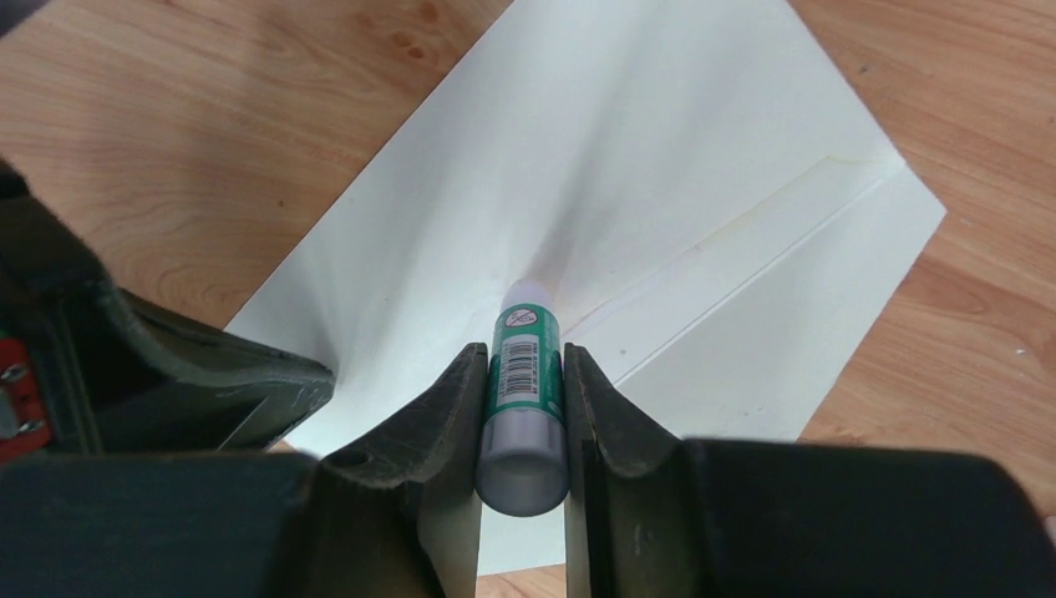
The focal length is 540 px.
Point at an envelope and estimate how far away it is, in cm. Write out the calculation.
Pixel: (643, 161)
Edge pixels: (310, 230), (943, 210)
Size in pixels = √((943 - 310)² + (230 - 210)²) = 633 px
Physical size ≈ 19.7 cm
Distance = focal length · physical size / size in pixels = 540 · 19.7 / 633 = 16.8 cm
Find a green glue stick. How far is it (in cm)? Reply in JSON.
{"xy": [522, 466], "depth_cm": 10.5}
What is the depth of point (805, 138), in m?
0.155
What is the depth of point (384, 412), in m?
0.198
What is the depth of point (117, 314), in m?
0.084
